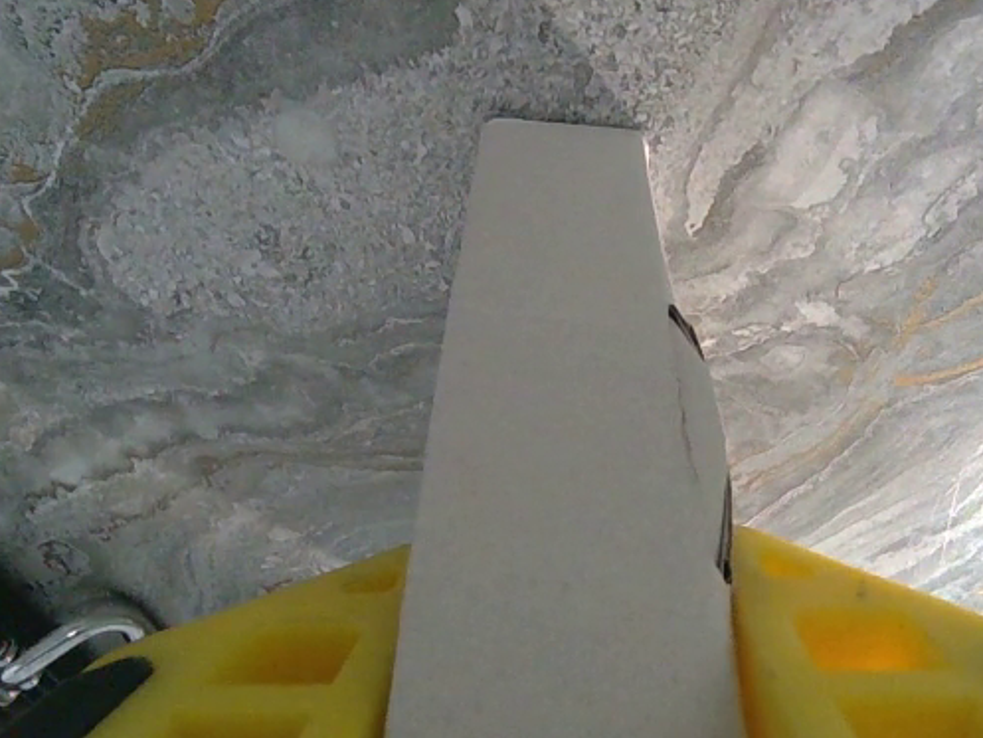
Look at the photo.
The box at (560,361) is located 3 cm from the end effector's fingertips.
